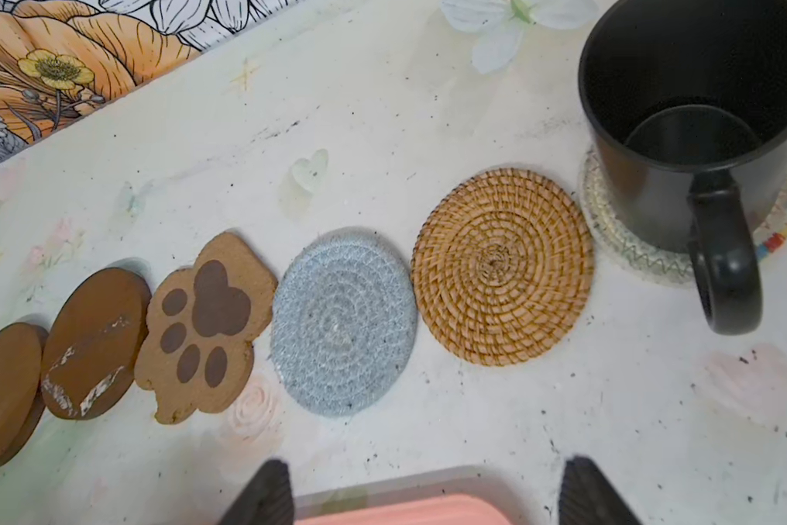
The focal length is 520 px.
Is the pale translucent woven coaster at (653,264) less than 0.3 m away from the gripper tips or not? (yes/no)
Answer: Yes
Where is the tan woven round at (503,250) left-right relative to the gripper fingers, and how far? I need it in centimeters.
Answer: 4.8 cm to the right
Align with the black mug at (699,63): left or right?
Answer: Right
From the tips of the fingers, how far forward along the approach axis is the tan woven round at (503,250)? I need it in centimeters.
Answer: 19.0 cm
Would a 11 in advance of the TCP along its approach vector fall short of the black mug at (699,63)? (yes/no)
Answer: No
